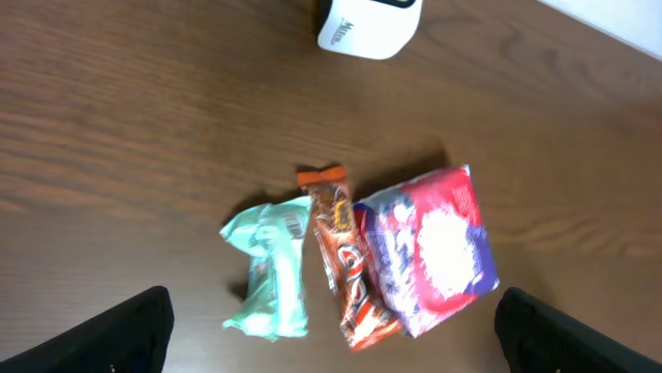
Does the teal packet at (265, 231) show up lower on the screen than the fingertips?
No.

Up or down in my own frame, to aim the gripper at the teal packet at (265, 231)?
Down.

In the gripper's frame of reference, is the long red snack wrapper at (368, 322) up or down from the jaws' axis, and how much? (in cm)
Down 16.4 centimeters.

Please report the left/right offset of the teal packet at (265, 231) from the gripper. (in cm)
Left 5.4 centimeters.

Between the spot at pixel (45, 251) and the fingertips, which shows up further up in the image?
The spot at pixel (45, 251).

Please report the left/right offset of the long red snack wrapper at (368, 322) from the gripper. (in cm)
Right 3.2 centimeters.

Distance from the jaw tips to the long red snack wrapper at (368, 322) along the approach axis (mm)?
Around 141 millimeters.

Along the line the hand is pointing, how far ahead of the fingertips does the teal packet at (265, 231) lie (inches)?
Around 6.1 inches.

